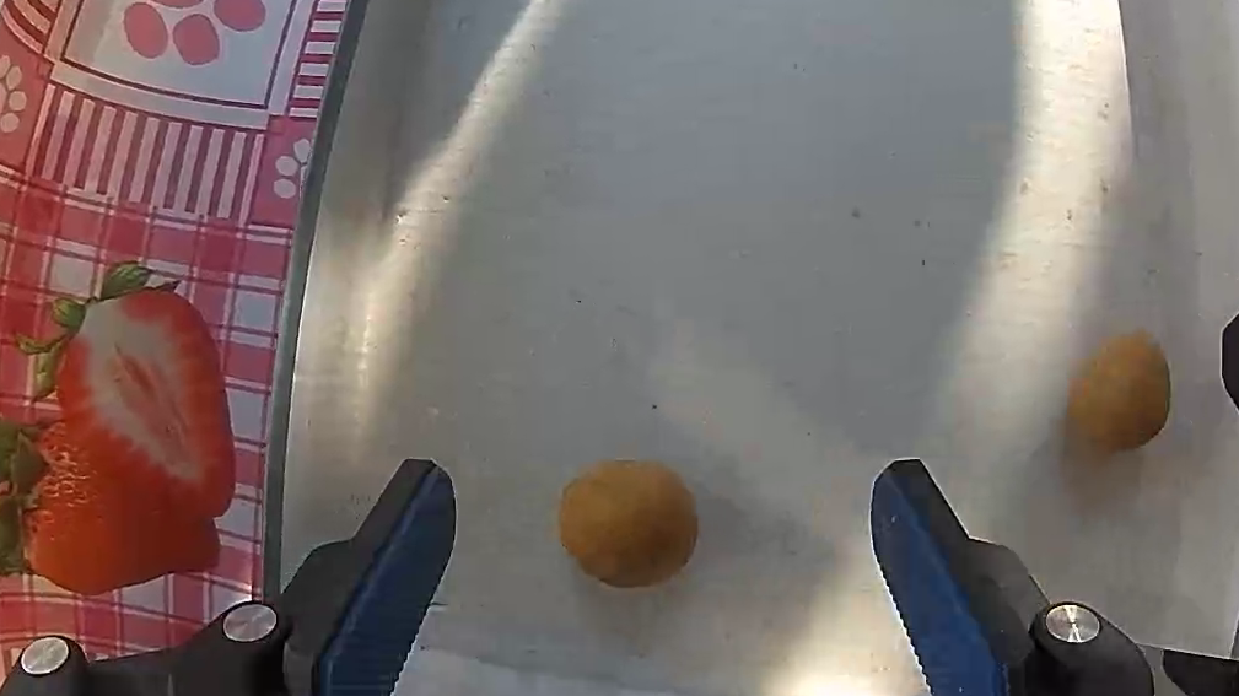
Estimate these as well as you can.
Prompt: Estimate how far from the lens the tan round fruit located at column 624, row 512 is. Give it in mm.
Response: About 141 mm.

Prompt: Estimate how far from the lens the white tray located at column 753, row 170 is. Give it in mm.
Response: About 168 mm.

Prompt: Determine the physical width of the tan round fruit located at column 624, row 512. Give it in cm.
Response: About 2.7 cm.

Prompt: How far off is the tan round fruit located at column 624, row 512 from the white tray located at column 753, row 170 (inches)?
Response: About 3.1 in.

